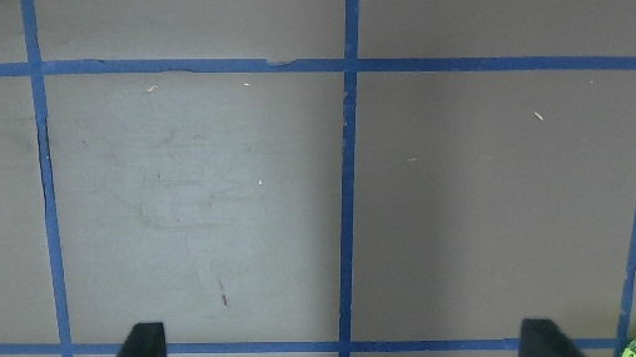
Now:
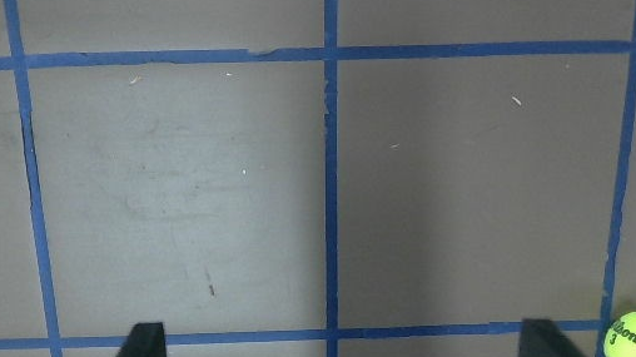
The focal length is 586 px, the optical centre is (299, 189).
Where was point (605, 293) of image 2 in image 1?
[622, 312]
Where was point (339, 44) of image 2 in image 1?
[360, 56]
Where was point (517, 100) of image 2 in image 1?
[539, 116]
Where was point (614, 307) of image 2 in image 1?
[631, 326]
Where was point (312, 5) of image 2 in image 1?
[333, 16]
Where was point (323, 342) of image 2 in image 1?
[335, 354]
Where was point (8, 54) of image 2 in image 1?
[25, 60]
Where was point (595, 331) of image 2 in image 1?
[611, 349]
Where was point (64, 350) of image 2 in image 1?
[75, 356]
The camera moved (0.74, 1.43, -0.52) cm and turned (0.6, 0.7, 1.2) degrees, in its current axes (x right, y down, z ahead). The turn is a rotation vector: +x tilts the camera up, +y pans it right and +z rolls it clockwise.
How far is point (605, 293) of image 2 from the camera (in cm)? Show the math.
Match in image 1: (622, 312)
Lens distortion: small
With the camera's turn undone = (622, 312) rotated by (-0.6, -0.7, -1.2) degrees = (616, 311)
Shift in y = 311 - 293 = 18 px
Pixels from centre = 311 - 189 = 122 px
Depth = (focal length · move down - pixels from centre · move ahead) / shift = (586 · 1.43 - 122 · (-0.52)) / 18 = (837.98 - (-63.44)) / 18 = 901.42 / 18 = 50.1 cm
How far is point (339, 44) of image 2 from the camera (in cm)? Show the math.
Match in image 1: (360, 56)
Lens distortion: small
With the camera's turn undone = (360, 56) rotated by (-0.6, -0.7, -1.2) degrees = (350, 61)
Shift in y = 61 - 44 = 17 px
Pixels from centre = 61 - 189 = -128 px
Depth = (focal length · move down - pixels from centre · move ahead) / shift = (586 · 1.43 - (-128) · (-0.52)) / 17 = (837.98 - 66.56) / 17 = 771.42 / 17 = 45.4 cm
